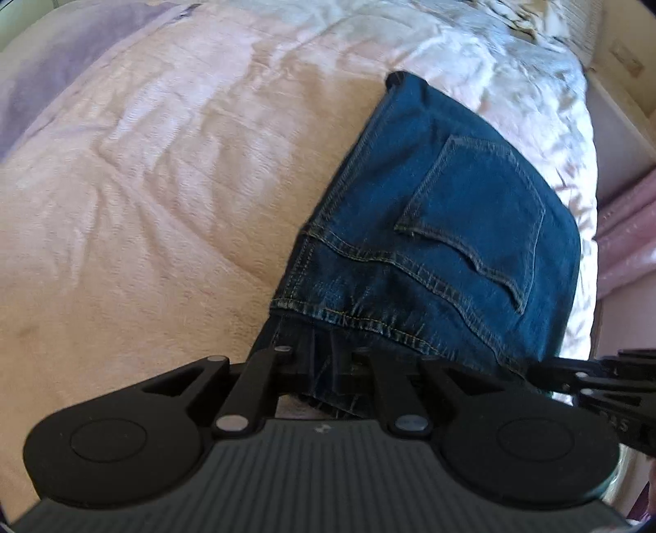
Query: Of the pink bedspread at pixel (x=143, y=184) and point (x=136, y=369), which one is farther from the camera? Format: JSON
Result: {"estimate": "pink bedspread at pixel (x=143, y=184)"}
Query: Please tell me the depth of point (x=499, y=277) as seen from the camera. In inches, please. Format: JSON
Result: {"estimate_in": 7.6}
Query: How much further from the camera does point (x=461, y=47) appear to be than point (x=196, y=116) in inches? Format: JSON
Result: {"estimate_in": 3.0}
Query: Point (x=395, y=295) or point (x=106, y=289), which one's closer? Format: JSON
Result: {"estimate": "point (x=395, y=295)"}
